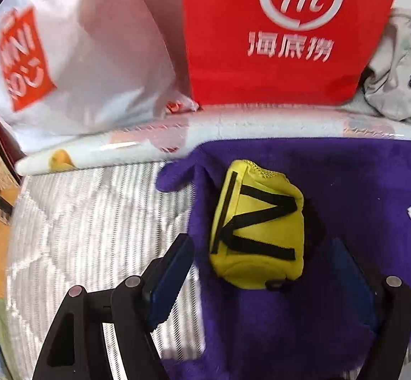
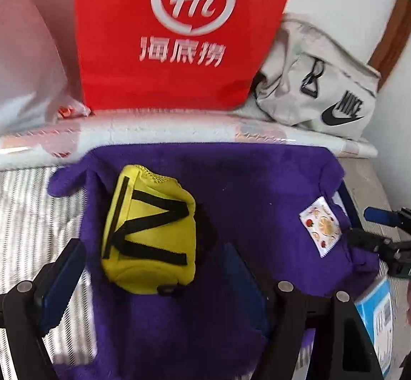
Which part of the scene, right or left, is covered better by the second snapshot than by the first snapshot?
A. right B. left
A. right
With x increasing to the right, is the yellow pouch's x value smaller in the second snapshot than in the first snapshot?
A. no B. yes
B. yes
